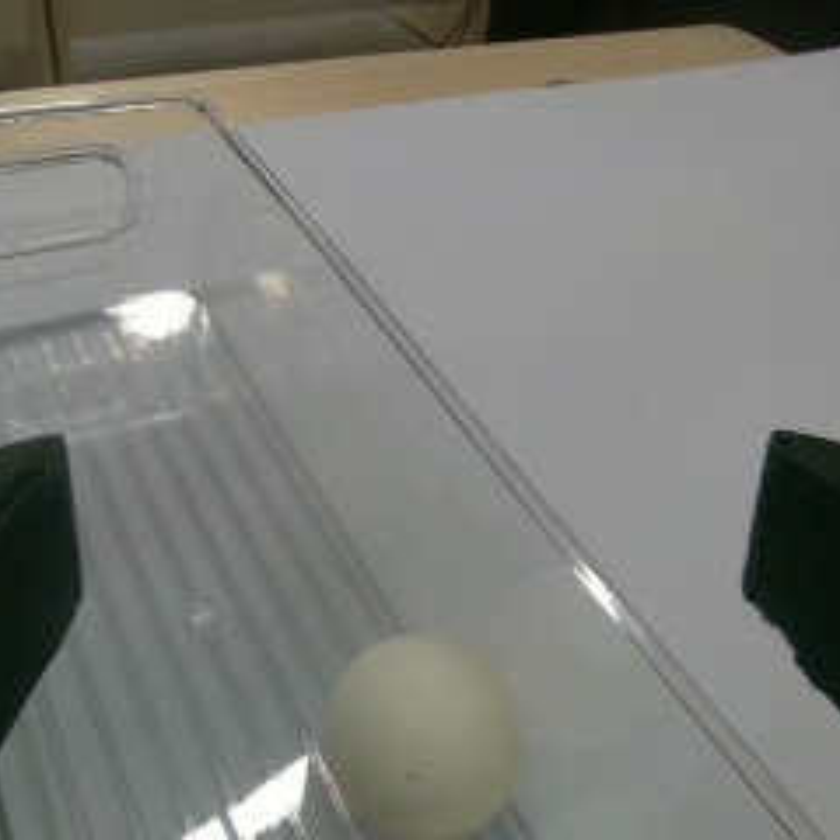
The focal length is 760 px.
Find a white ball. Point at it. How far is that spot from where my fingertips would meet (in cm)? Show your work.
Where the fingertips would meet: pixel (401, 471), depth ≈ 11.4 cm
White ball: pixel (421, 740), depth ≈ 14.4 cm
Forward = object depth − fingertip depth = 14.4 − 11.4 = 3.0 cm
Right of the fingertips ≈ 0.7 cm
Down from the fingertips ≈ 5.3 cm
Distance = √(forward² + right² + down²) = √(3.0² + 0.7² + 5.3²) = 6.1 cm
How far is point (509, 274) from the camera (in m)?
0.31
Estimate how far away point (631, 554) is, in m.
0.23
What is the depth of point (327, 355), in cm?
19.8
